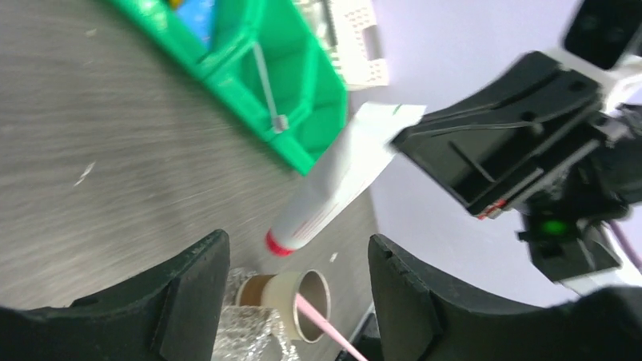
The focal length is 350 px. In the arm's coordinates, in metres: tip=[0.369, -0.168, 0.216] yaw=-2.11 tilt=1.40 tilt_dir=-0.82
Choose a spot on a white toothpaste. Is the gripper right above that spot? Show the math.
White toothpaste: at (360, 153)
Going straight down, the gripper lands at: (64, 272)
Offset right in the image ≈ 0.031 m
Offset up in the image ≈ 0.049 m
Image right, in the arm's axes = (cos(yaw), sin(yaw)) = (cos(-2.11), sin(-2.11)) = (-0.513, -0.858)
Image up, in the arm's axes = (-sin(yaw), cos(yaw)) = (0.858, -0.513)
Move = offset right × image right + offset up × image up = 0.031 × (-0.513, -0.858) + 0.049 × (0.858, -0.513) = (0.026, -0.052) m
Goal = tip + move = (0.369, -0.168) + (0.026, -0.052) = (0.395, -0.220) m
Length of the move = √(0.026² + (-0.052)²) = 0.058 m
Lined up (within 0.02 m)? 0.058 ≥ 0.02, so no
